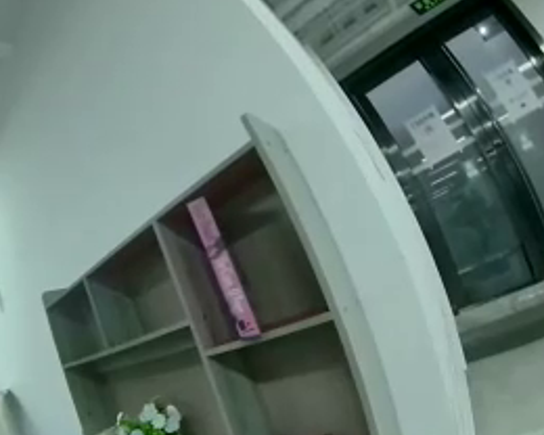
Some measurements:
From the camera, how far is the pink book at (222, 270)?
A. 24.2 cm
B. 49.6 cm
B
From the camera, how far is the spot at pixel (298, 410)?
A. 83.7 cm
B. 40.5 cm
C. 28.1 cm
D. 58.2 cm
D
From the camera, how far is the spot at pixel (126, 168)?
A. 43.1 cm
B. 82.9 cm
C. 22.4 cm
B
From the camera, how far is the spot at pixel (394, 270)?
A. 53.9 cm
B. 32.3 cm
A
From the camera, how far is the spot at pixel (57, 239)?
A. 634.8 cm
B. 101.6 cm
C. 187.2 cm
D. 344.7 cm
B
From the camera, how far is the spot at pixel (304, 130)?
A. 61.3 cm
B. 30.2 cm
A
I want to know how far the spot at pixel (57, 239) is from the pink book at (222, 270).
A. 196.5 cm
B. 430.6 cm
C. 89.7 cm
C
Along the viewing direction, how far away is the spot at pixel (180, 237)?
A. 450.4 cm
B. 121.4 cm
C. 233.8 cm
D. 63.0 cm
D
